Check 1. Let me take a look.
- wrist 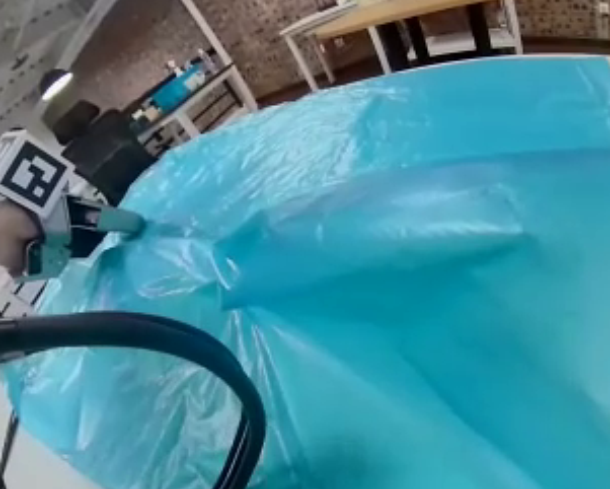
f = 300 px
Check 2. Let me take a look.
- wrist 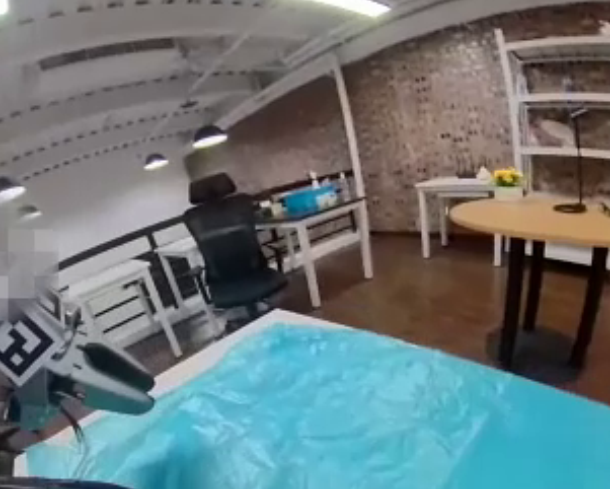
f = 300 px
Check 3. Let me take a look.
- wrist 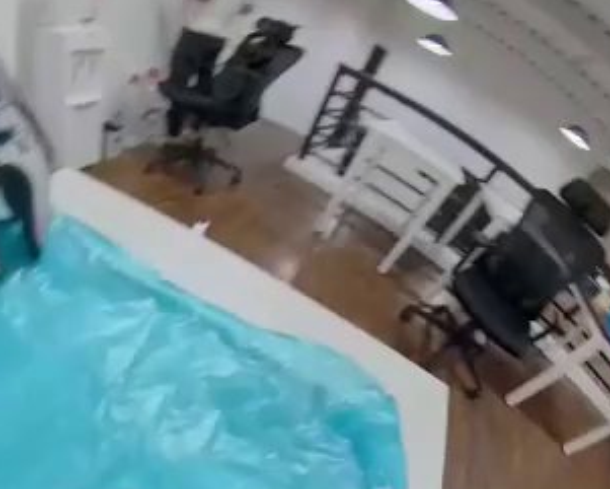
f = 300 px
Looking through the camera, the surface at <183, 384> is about 8 in away.
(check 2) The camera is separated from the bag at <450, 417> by 12 in.
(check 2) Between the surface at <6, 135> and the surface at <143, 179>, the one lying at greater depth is the surface at <143, 179>.
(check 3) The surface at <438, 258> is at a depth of 107 in.
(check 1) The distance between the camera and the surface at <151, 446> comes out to 5 in.
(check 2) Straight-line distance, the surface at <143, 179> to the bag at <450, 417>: 282 in.
